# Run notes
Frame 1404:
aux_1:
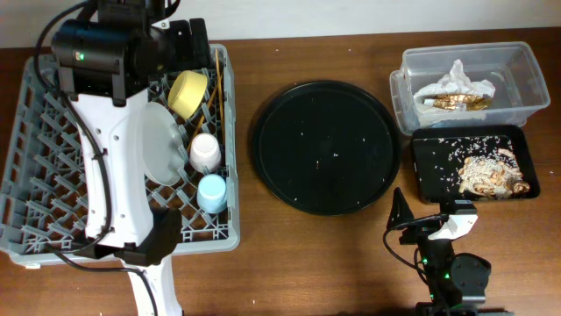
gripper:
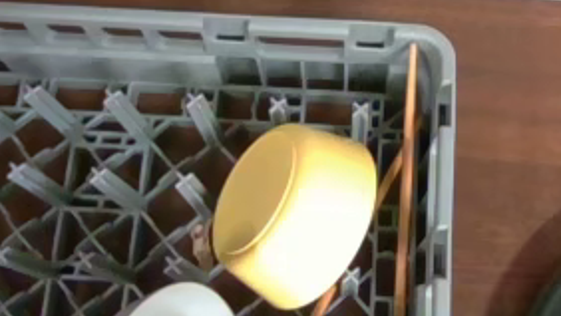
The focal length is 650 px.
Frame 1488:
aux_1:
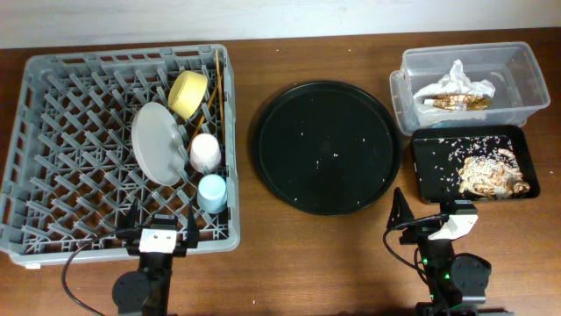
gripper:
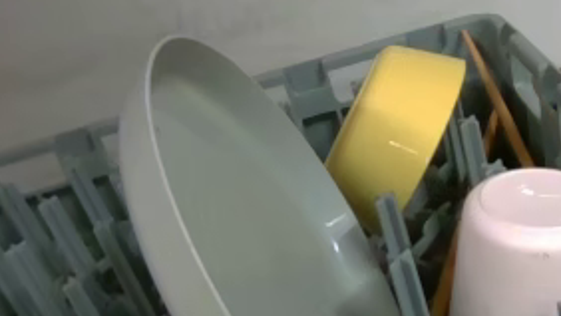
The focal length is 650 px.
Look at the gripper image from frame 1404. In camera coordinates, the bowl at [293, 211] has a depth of 364 millimeters.
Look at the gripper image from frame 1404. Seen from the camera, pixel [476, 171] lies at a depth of 490 millimeters.
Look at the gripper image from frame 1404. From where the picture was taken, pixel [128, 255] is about 488 millimeters away.
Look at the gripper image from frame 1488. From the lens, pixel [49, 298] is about 420 millimeters away.
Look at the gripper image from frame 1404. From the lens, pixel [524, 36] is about 524 millimeters away.
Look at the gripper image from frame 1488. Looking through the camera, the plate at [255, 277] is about 276 millimeters away.
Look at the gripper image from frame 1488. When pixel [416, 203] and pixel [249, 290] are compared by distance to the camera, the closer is pixel [249, 290].
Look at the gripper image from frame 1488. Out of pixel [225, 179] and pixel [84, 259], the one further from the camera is pixel [84, 259].
